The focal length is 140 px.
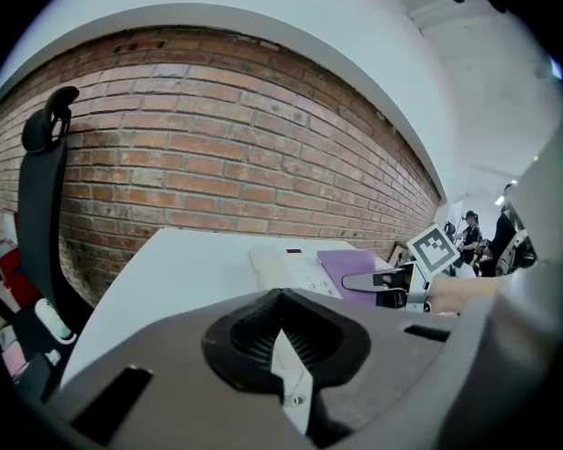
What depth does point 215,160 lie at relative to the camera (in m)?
0.374

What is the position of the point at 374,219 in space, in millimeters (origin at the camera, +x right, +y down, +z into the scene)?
(575, -32, 767)

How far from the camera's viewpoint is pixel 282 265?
0.223m

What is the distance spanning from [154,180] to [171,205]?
97 mm

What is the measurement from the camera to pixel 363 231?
29.99 inches

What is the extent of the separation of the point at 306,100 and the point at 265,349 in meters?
0.633

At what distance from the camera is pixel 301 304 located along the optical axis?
8.2 cm

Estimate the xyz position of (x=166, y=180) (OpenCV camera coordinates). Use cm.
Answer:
(-35.0, -13.6, 33.7)

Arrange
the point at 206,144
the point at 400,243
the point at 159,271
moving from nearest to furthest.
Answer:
the point at 159,271, the point at 206,144, the point at 400,243

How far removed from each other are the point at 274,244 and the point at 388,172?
787 millimetres

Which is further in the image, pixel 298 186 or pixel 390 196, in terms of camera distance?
pixel 390 196

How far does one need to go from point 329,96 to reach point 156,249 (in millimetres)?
776

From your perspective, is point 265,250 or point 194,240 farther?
point 194,240

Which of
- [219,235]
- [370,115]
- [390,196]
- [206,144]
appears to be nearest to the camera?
[206,144]

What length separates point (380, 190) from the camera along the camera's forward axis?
70.1 cm

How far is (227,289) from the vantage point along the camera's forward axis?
249 mm

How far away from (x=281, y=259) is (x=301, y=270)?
0.167 feet

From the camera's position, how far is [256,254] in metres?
0.241

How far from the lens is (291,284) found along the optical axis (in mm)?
189

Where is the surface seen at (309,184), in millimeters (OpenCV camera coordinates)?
(109, -157, 521)

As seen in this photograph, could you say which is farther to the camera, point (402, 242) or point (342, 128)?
point (402, 242)

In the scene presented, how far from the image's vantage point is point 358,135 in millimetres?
520

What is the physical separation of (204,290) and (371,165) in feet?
2.756
